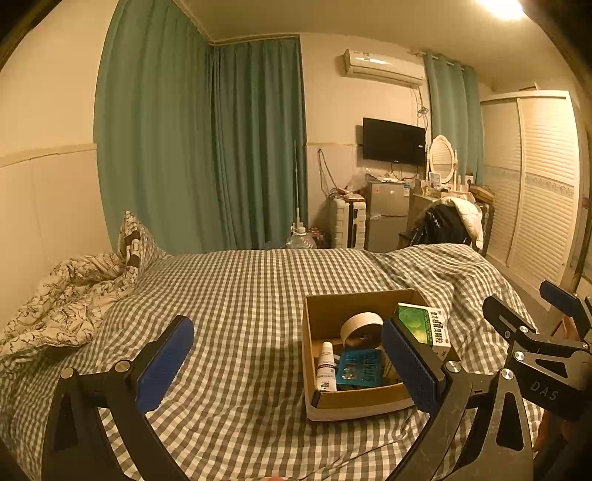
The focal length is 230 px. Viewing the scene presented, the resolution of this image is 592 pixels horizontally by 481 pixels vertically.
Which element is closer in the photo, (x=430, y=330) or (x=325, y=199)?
(x=430, y=330)

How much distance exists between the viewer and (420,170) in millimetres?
2047

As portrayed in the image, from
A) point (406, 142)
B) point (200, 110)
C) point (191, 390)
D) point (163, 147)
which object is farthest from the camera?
point (406, 142)

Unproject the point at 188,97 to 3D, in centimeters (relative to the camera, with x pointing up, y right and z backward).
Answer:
(124.0, -78.6, -137.5)

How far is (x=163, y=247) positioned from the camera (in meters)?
1.214

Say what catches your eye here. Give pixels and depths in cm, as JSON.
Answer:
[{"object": "teal blister pack", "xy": [361, 368], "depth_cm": 30.8}, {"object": "small fridge", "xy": [387, 218], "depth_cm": 191.1}, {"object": "small white bottle", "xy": [326, 366], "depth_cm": 31.2}, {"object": "bed", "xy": [241, 296], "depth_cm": 56.7}, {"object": "open cardboard box", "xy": [355, 402], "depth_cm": 22.5}]

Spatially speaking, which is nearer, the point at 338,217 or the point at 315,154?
the point at 338,217

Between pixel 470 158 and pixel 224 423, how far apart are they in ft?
10.287

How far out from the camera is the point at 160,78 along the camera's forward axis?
3.118 ft

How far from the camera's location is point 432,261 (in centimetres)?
63.9

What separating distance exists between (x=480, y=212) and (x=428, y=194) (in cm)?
84.9

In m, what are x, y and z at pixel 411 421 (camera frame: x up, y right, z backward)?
(-0.265, 0.197, -0.246)

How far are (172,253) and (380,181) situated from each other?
1759 millimetres

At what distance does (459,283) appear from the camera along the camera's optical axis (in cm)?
46.7

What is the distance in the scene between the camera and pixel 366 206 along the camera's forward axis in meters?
1.941

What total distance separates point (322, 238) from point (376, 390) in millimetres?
1930

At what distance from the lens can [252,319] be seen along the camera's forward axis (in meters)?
0.493

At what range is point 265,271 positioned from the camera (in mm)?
672
